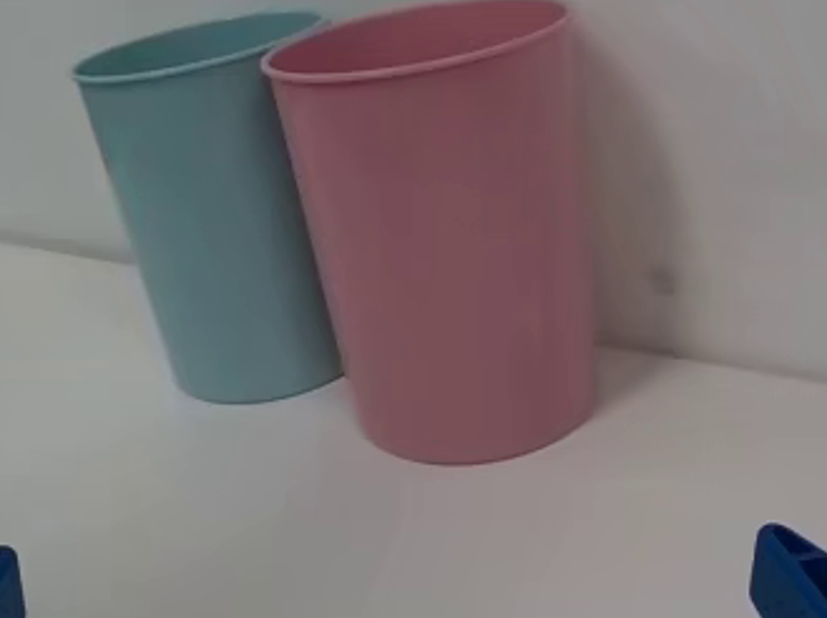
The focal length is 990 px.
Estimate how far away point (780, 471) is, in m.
0.487
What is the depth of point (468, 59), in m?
0.447
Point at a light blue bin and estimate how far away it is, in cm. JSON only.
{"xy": [207, 214], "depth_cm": 58.7}
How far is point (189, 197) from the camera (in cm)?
58.3
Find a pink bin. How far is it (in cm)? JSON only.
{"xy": [443, 229], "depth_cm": 48.3}
